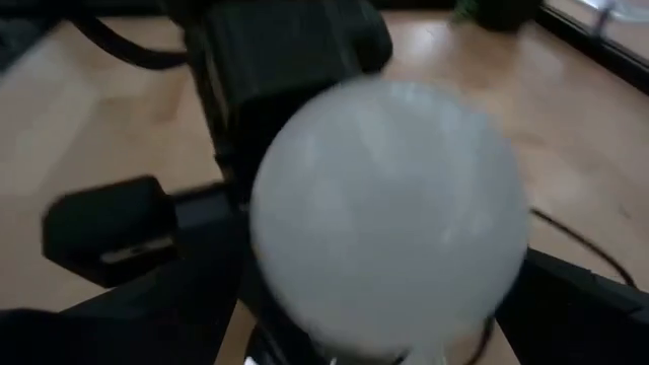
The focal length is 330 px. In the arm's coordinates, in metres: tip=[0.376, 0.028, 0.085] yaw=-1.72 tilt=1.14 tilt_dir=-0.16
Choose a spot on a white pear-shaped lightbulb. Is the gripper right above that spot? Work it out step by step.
White pear-shaped lightbulb: pixel (388, 208)
Going straight down, the gripper lands at: (359, 240)
Offset right in the image ≈ 0.001 m
Offset up in the image ≈ -0.020 m, ignoring height (the point only appears above the landing spot because of the viewpoint)
Image right, in the arm's axes = (cos(yaw), sin(yaw)) = (cos(-1.72), sin(-1.72)) = (-0.149, -0.989)
Image up, in the arm's axes = (-sin(yaw), cos(yaw)) = (0.989, -0.149)
Move = offset right · image right + offset up · image up = 0.001 · (-0.149, -0.989) + (-0.020) · (0.989, -0.149) = (-0.020, 0.002) m
Target = tip + move = (0.376, 0.028) + (-0.020, 0.002) = (0.356, 0.030) m
Distance to move = √((-0.020)² + 0.002²) = 0.02010 m
Lined up (within 0.02 m)? 0.02010 ≥ 0.02, so no
